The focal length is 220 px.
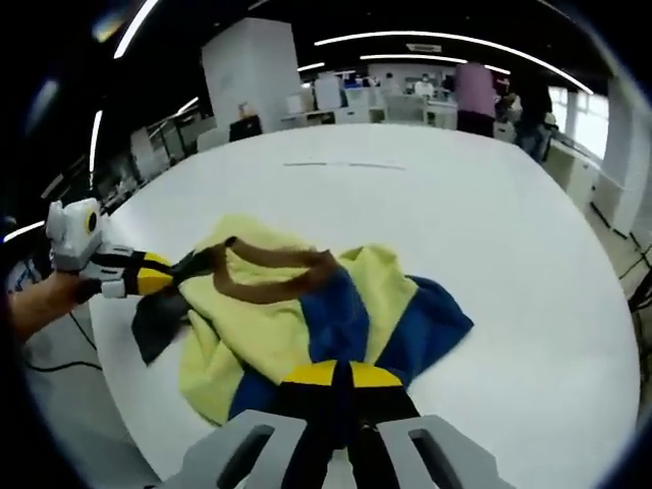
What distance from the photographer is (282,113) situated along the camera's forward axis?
243.9 centimetres

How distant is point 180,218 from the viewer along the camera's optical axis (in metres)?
0.382

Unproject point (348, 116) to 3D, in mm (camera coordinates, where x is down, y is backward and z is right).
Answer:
(-1571, -1941, 120)

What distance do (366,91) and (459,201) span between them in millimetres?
2285

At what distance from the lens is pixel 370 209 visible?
285mm

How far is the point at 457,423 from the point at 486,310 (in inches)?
3.90

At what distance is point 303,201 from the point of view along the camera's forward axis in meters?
0.328

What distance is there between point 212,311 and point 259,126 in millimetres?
2893

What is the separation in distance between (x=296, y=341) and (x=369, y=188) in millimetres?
269

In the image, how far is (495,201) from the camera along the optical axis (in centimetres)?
27.5

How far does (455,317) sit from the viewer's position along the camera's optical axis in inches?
5.51

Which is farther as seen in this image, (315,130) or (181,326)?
(315,130)

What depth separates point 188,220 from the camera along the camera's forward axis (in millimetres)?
363

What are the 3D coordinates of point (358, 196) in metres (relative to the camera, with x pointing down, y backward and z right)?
(-0.102, -0.318, 0.031)

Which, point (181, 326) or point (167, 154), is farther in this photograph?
point (167, 154)

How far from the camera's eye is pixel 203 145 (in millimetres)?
1367

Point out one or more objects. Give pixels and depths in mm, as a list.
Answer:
- garment (275, 317): 155 mm

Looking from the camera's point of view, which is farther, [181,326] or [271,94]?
[271,94]
